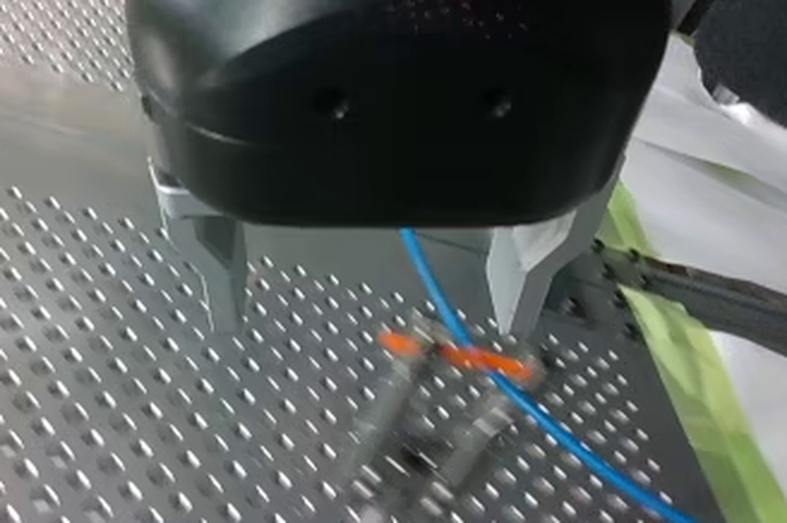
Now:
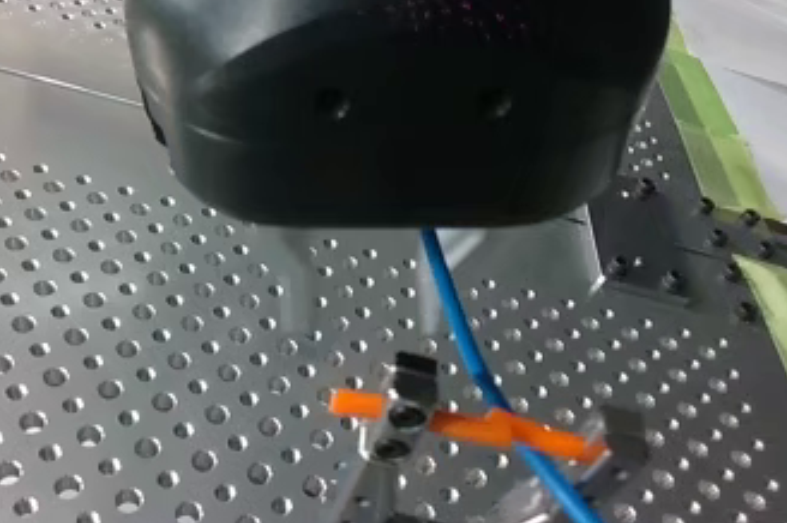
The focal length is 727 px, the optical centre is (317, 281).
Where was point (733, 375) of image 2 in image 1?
[620, 380]
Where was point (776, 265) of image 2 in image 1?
[653, 293]
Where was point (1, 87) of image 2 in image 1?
[7, 131]
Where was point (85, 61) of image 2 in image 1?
[78, 110]
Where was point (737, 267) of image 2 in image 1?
[622, 295]
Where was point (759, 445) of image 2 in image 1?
[643, 435]
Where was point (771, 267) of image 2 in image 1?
[649, 295]
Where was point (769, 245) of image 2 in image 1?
[646, 278]
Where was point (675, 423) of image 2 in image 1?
[576, 417]
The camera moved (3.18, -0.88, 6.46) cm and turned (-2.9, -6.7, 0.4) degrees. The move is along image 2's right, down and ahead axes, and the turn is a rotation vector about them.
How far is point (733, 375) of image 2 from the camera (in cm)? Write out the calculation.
Same point in image 1: (620, 380)
Lens distortion: small
With the camera's turn undone = (620, 380) rotated by (2.9, 6.7, -0.4) degrees = (724, 345)
Parallax in y = 345 - 375 = -30 px
Pixels from centre = 345 - 281 = 64 px
Depth = (focal length × move down - pixels from centre × move ahead) / parallax = (727 × (-0.88) - 64 × 6.46) / (-30) = (-639.76 - 413.44) / (-30) = -1053.2 / (-30) = 35.1 cm
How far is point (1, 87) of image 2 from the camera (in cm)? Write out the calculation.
Same point in image 1: (7, 131)
Lens distortion: small
With the camera's turn undone = (7, 131) rotated by (2.9, 6.7, -0.4) degrees = (99, 101)
Parallax in x = 99 - 1 = 98 px
Pixels from centre = 99 - 317 = -218 px
Depth = (focal length × move right - pixels from centre × move ahead) / parallax = (727 × 3.18 - (-218) × 6.46) / 98 = (2311.86 - (-1408.28)) / 98 = 3720.14 / 98 = 38.0 cm
